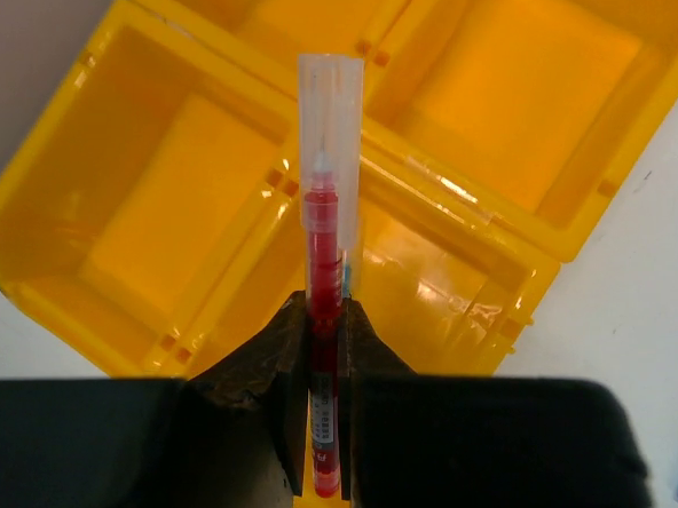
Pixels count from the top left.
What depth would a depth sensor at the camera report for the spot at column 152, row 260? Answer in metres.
0.285
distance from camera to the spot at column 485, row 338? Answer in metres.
0.192
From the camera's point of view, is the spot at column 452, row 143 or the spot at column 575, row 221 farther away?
spot at column 452, row 143
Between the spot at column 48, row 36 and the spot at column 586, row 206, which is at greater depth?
spot at column 48, row 36
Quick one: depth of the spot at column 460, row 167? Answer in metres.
0.264
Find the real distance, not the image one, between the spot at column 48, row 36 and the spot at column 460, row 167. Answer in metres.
0.270
